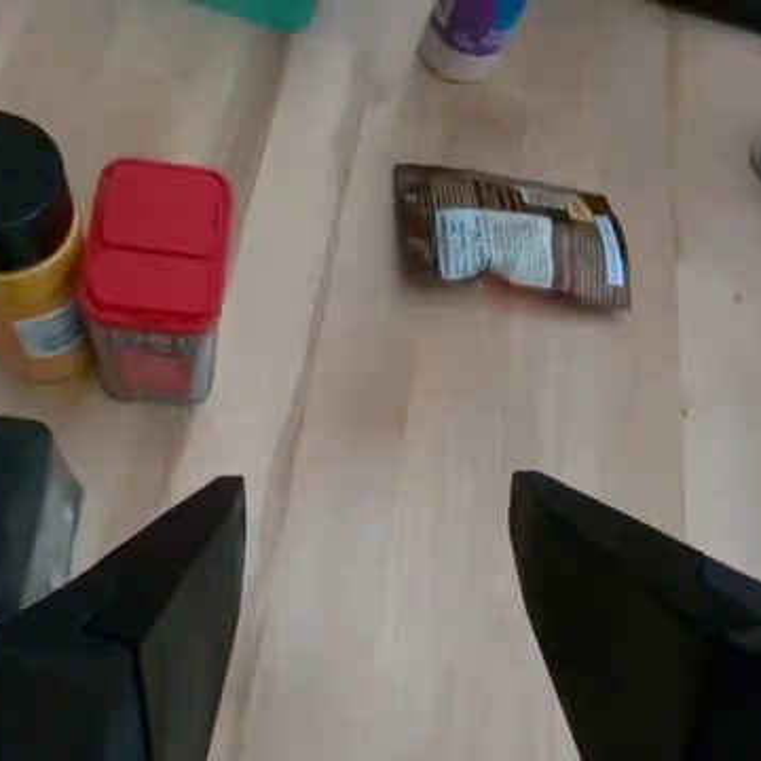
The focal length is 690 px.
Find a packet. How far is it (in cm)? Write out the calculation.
Location: (525, 231)
Edges: (398, 218), (626, 253)
Size in pixels = √((626 - 398)² + (253 - 218)²) = 231 px
Actual size ≈ 12.2 cm
Depth = focal length · actual size / size in pixels = 690 · 12.2 / 231 = 36.4 cm
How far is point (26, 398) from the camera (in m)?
0.288
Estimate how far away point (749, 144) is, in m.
0.427
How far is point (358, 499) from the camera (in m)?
0.297
